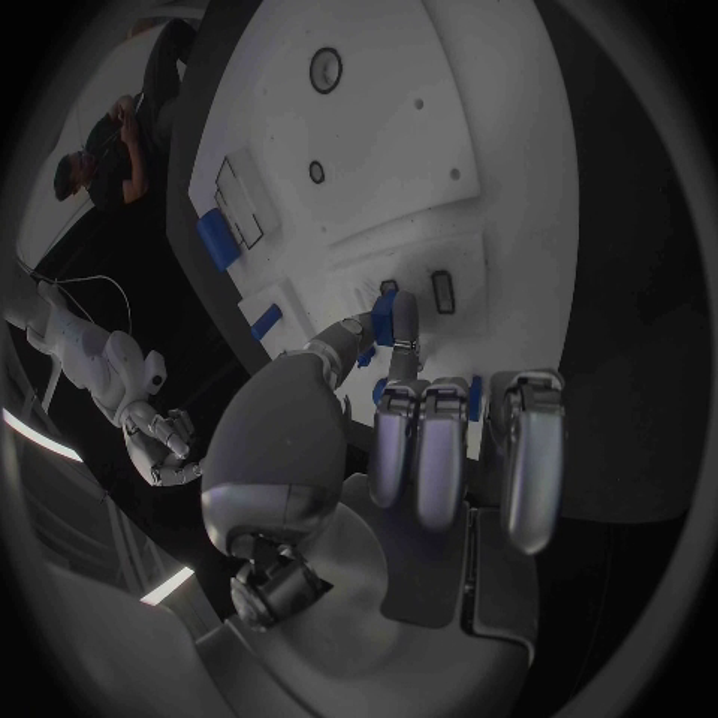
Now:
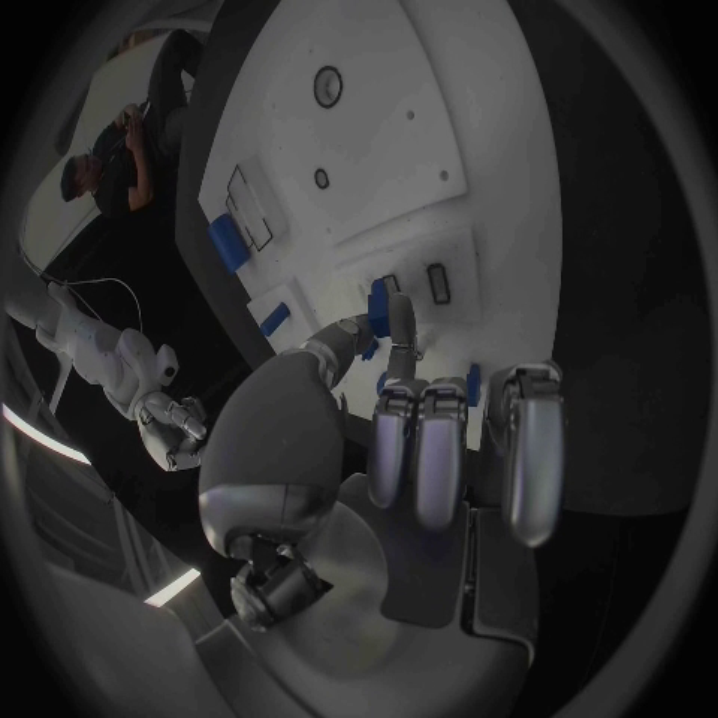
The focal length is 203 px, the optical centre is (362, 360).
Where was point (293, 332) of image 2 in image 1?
[286, 335]
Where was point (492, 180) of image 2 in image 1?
[507, 183]
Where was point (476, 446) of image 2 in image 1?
[476, 455]
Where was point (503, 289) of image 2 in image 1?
[511, 300]
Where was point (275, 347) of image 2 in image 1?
[269, 351]
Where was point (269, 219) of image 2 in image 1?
[260, 215]
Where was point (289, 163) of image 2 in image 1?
[282, 155]
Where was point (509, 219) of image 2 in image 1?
[522, 226]
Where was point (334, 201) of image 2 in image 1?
[330, 197]
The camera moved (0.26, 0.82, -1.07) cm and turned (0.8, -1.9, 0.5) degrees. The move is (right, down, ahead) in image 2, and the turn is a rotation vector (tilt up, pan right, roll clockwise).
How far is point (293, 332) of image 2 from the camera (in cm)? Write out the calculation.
In image 1: (286, 335)
Lens distortion: small
With the camera's turn undone = (286, 335) rotated by (-0.8, 1.9, -0.5) degrees = (293, 339)
Shift in y = 339 - 332 = 7 px, too small to triangulate
Depth by eye ~ 26.6 cm
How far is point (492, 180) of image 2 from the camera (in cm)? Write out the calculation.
In image 1: (507, 183)
Lens distortion: too large to triangulate
Depth by eye ~ 7.7 cm
